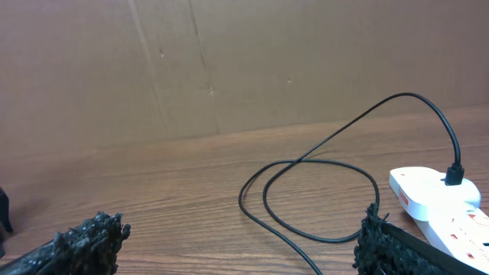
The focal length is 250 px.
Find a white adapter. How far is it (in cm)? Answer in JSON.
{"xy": [442, 205], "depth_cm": 26.4}
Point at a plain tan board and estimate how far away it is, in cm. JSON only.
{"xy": [309, 58], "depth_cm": 56.3}
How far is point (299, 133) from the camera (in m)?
0.58
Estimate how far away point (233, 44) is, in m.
0.57
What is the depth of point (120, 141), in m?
0.72
